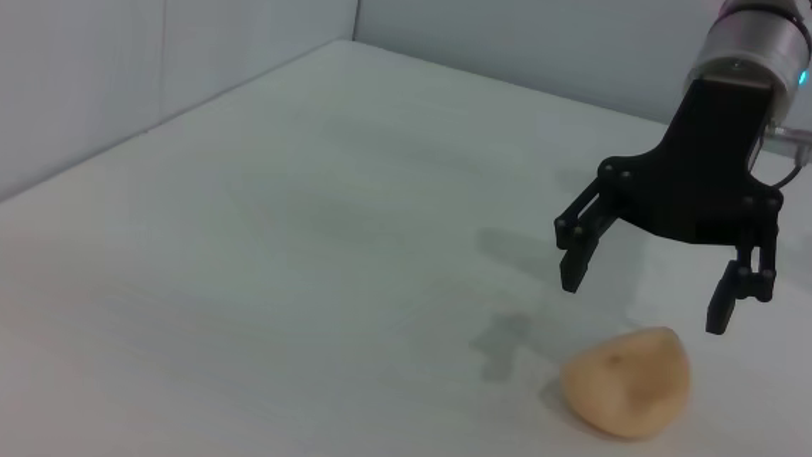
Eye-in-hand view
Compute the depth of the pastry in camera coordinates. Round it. 43 cm
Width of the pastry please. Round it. 6 cm
